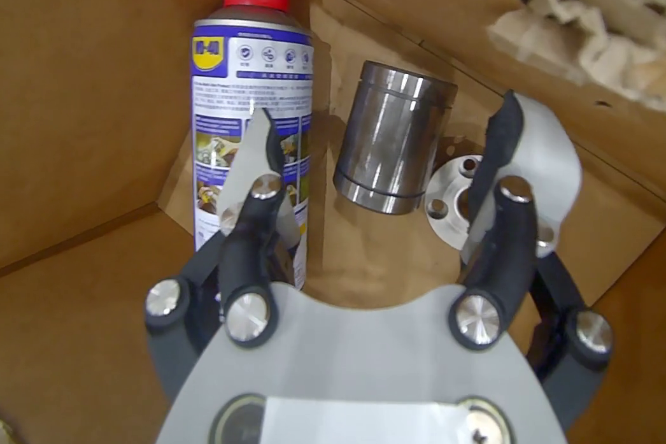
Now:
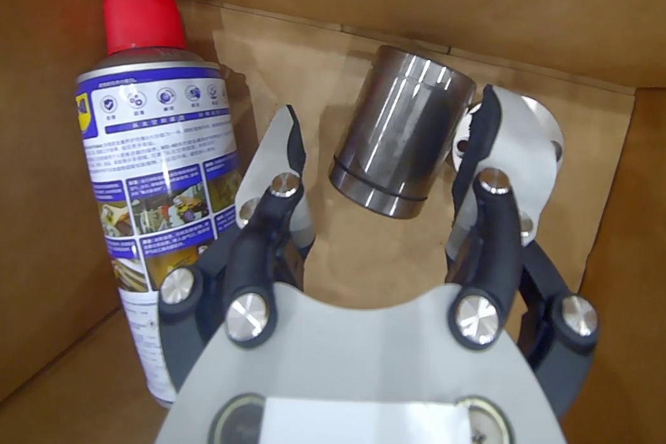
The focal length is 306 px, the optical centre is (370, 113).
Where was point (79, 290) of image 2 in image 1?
[133, 185]
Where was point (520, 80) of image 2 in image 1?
hidden
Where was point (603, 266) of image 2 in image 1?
hidden
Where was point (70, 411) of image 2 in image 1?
[95, 284]
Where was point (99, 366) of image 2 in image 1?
[129, 254]
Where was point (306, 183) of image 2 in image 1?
hidden
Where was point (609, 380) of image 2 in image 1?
hidden
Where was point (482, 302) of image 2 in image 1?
on the gripper
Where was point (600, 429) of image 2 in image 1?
out of view
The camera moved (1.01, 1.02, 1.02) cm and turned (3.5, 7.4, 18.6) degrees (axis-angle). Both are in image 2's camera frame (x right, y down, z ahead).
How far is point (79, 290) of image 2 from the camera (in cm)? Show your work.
In image 1: (133, 185)
Lens distortion: too large to triangulate
Depth ~ 17.2 cm
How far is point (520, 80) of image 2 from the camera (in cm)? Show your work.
In image 1: hidden, so can't triangulate
Depth ~ 17.1 cm
